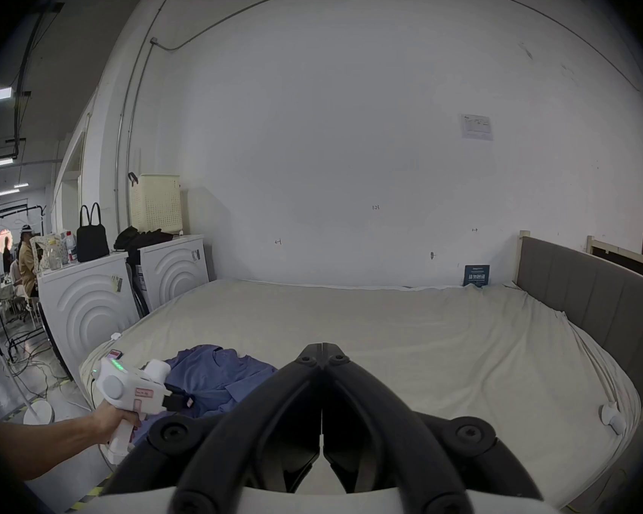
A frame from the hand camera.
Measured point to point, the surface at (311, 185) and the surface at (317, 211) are 17.1 centimetres apart.
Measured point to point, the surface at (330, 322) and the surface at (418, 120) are 123.5 centimetres apart.
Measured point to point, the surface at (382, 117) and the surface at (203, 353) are 148.8 centimetres apart.
